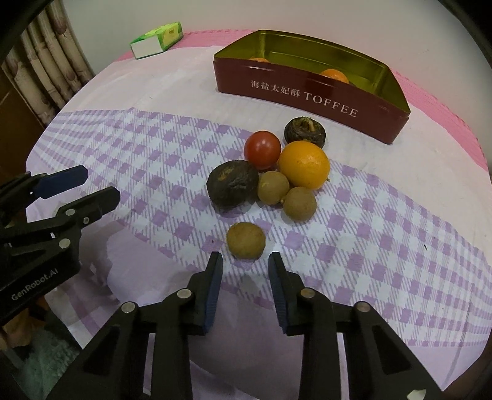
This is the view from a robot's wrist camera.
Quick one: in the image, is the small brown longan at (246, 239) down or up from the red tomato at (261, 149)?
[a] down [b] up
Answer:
a
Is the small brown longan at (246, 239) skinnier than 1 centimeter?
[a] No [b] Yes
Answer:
a
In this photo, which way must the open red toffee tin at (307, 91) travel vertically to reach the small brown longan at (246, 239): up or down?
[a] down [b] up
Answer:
a
